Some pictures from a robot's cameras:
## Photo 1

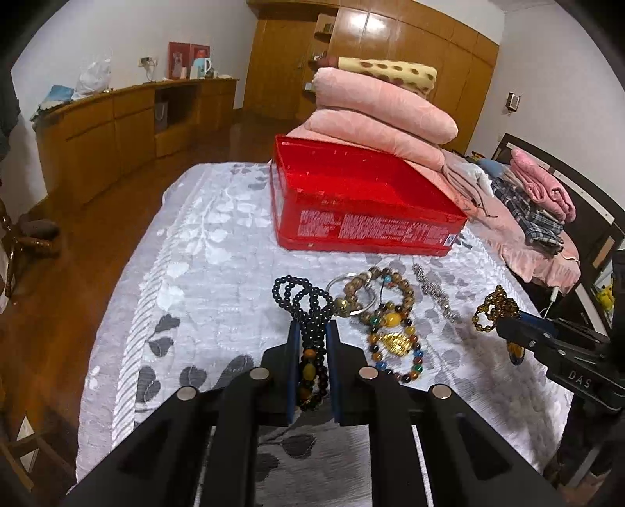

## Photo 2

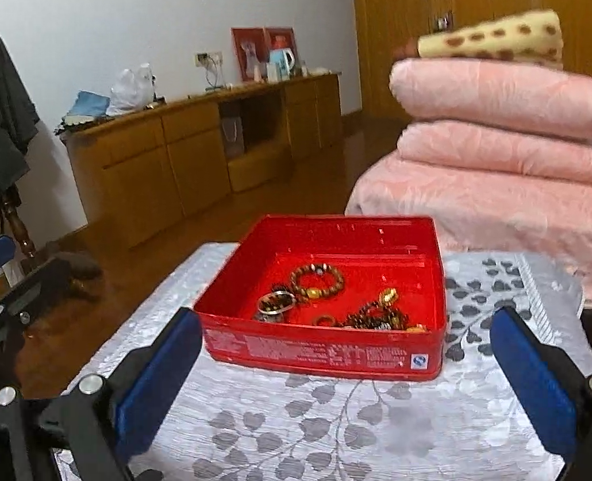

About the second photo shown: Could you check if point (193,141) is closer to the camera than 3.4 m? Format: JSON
{"result": true}

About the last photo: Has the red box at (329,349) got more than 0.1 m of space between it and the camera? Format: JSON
{"result": true}

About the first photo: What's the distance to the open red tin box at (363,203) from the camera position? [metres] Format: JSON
{"result_m": 0.222}

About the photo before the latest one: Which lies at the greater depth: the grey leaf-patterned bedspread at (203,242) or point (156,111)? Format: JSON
{"result": "point (156,111)"}

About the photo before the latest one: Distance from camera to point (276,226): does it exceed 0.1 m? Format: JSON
{"result": true}

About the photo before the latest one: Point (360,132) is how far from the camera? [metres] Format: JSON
{"result_m": 0.848}

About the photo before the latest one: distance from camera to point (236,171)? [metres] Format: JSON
{"result_m": 0.370}

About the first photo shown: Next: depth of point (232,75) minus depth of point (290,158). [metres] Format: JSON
{"result_m": 2.071}

